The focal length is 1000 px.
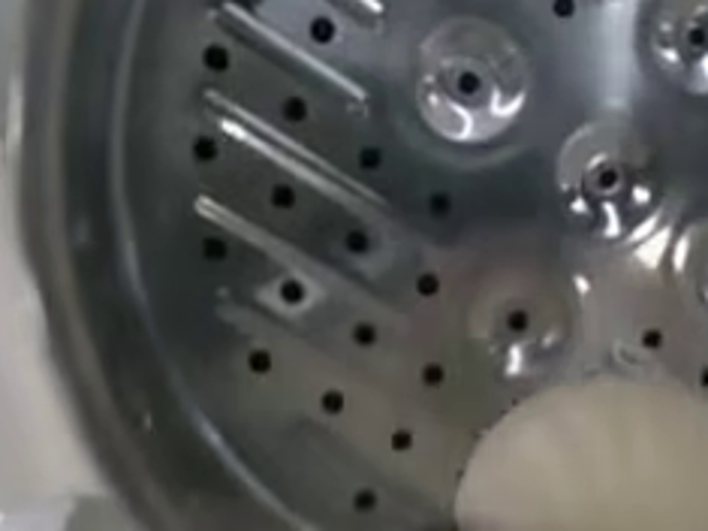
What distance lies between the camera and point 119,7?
10.11 inches

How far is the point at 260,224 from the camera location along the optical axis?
303mm

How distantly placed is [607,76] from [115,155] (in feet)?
0.457

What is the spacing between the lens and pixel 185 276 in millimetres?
300

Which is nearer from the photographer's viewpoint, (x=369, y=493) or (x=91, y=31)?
(x=91, y=31)

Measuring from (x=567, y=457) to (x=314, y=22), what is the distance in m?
0.146

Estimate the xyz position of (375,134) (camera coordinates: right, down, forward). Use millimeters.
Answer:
(7, -38, 299)

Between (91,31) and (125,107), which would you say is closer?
(91,31)

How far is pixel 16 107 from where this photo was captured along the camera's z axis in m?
0.227

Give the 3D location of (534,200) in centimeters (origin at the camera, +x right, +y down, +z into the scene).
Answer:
(5.5, -2.0, 30.0)

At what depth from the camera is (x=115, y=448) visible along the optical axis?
23.7 centimetres

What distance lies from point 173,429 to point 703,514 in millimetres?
143

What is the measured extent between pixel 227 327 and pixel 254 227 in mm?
30

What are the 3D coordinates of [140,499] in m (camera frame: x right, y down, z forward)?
(-0.047, 0.053, 0.238)

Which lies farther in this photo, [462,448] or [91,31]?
[462,448]

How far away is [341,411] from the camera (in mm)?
309

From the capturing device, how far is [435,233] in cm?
30.2

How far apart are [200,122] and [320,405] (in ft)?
0.291

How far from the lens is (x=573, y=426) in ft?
0.723

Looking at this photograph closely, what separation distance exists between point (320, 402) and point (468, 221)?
71mm

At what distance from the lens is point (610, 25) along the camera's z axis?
0.295 meters
